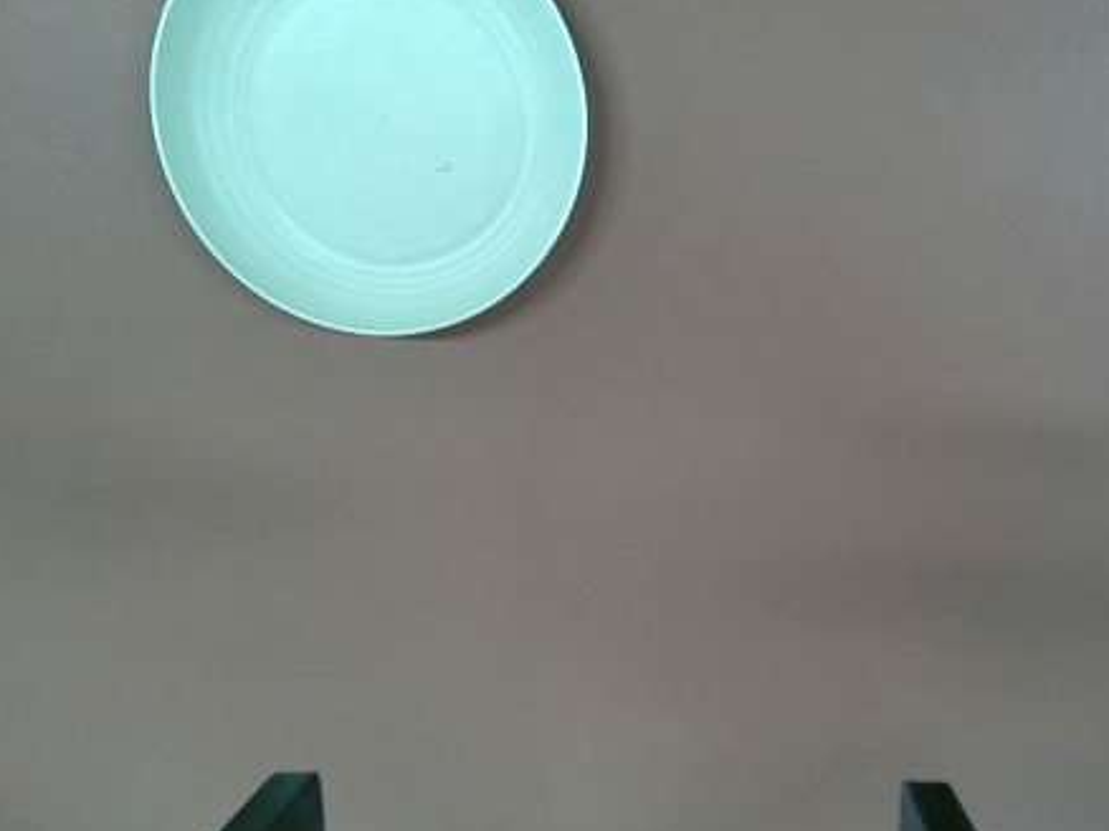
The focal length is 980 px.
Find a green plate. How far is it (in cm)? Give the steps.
Pixel: (370, 102)
Edge pixels: (153, 106), (586, 106)
Span in the image = 586 - 153 = 433 px
Physical span ≈ 22.6 cm
Depth = focal length * physical span / span in the image = 980 * 22.6 / 433 = 51.2 cm
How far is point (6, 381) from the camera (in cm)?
56.6
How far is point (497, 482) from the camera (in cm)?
58.0
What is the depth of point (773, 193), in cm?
53.8
